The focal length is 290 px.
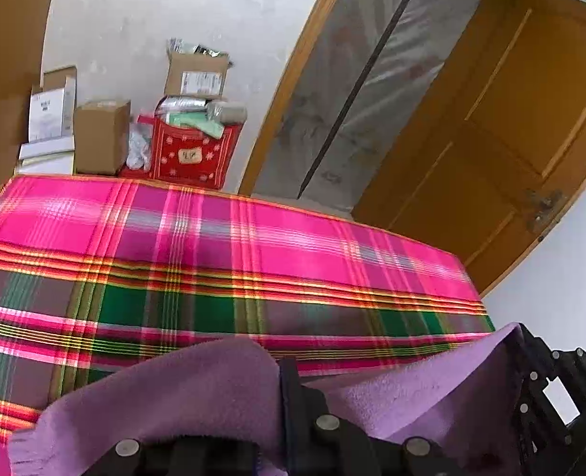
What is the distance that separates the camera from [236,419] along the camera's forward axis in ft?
0.23

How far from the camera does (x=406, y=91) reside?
1.44 metres

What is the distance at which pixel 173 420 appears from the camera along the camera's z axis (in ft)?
0.21

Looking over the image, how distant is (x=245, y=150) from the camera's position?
121.5cm

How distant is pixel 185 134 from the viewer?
818 millimetres

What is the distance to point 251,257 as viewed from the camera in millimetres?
297

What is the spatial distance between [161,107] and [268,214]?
2.387ft

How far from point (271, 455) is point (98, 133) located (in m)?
0.97

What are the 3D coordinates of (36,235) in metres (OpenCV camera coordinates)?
(-0.245, -0.015, 0.203)

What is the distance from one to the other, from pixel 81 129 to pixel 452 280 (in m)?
1.06

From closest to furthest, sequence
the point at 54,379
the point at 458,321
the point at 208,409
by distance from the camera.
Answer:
1. the point at 208,409
2. the point at 54,379
3. the point at 458,321

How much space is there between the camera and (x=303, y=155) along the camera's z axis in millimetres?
1640

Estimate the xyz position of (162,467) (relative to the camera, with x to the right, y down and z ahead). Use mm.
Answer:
(-33, 56, 51)

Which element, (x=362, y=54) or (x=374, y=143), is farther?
(x=374, y=143)

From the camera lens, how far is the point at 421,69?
1337 mm

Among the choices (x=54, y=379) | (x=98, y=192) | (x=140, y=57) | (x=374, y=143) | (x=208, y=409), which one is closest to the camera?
(x=208, y=409)

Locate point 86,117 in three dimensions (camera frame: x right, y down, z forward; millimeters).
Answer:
(-613, -406, 681)

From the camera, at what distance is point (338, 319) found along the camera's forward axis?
0.29 metres

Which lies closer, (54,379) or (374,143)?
(54,379)

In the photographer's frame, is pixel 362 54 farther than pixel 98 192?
Yes

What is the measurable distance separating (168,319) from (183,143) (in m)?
0.77

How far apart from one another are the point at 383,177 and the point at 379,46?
31.63 inches

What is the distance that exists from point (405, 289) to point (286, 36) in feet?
3.26
